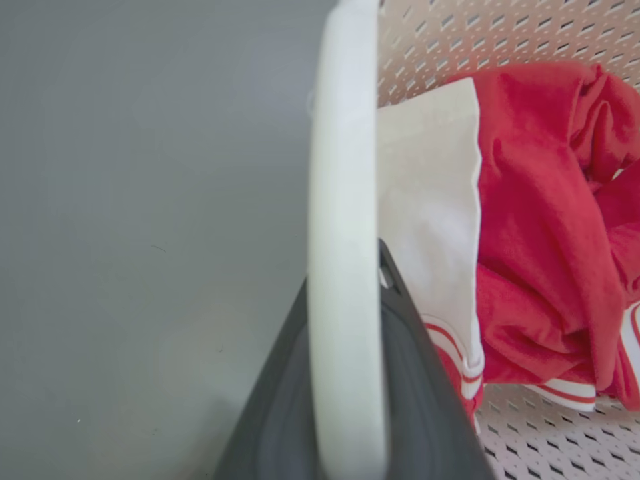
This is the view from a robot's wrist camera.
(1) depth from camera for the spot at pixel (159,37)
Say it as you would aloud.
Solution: Thirty-nine centimetres
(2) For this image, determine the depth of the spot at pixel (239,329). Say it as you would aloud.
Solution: Thirty-eight centimetres
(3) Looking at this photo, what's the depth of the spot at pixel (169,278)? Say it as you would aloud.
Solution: Thirty-eight centimetres
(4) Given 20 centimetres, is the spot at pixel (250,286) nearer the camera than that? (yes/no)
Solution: No
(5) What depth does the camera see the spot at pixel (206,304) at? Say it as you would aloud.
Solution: Thirty-eight centimetres
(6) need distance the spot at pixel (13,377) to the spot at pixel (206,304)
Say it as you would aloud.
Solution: Nineteen centimetres
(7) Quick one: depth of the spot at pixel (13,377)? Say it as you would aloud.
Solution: Thirty-three centimetres
